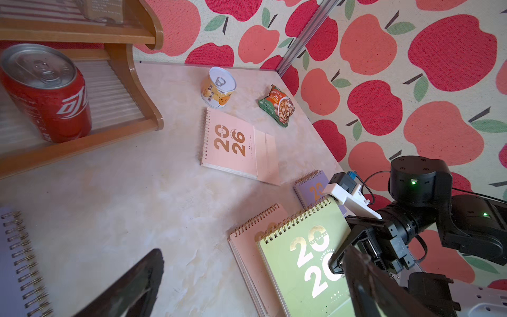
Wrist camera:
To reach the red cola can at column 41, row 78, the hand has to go left.
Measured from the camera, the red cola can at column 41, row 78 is 18.3 centimetres away.
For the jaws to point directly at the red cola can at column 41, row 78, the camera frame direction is up.
